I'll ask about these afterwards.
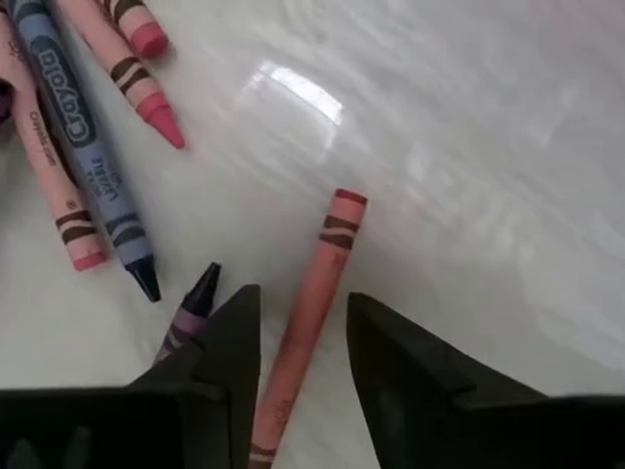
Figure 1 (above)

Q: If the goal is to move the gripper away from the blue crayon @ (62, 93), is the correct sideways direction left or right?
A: right
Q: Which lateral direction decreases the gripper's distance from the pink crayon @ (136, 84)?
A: left
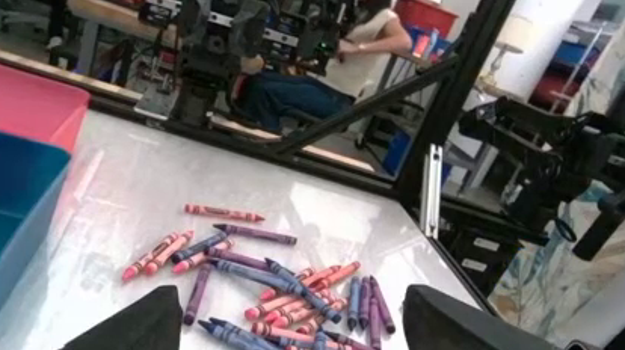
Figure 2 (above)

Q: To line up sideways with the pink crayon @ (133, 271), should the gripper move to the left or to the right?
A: left
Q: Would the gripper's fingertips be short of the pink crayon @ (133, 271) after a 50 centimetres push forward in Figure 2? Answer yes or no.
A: no
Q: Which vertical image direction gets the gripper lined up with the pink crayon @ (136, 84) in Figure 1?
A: up
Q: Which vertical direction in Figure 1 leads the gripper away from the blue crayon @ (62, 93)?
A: down
